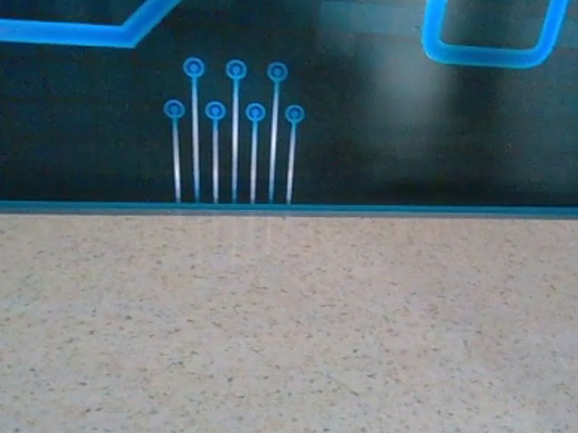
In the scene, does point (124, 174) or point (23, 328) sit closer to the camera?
point (23, 328)

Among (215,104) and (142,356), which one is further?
(215,104)

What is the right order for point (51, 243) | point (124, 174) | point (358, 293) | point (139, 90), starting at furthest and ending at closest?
point (124, 174) > point (139, 90) > point (51, 243) > point (358, 293)

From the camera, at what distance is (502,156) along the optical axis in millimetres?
603

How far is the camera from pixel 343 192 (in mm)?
608

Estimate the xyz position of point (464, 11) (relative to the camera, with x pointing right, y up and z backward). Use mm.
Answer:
(157, 184, -522)

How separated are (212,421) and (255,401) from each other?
31 millimetres

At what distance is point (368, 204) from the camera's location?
0.62 m

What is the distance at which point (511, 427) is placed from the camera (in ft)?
1.18

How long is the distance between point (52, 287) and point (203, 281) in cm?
11.3

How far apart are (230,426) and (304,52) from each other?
0.33 metres

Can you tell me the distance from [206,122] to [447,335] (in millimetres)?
294

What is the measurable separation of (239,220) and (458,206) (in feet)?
0.80

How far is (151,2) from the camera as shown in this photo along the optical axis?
0.50m

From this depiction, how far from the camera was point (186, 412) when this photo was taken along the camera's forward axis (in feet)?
1.17

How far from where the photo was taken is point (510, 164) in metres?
0.61

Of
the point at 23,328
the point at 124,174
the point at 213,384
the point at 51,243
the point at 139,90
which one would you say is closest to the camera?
the point at 213,384

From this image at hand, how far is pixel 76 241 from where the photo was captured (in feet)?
1.66

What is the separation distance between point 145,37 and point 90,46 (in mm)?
47

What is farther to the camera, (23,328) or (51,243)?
(51,243)

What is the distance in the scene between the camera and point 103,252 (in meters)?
0.50

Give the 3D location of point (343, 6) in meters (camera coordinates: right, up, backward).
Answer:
(0.048, 0.181, -0.513)

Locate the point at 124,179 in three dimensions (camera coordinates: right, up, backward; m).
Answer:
(-0.159, 0.035, -0.579)
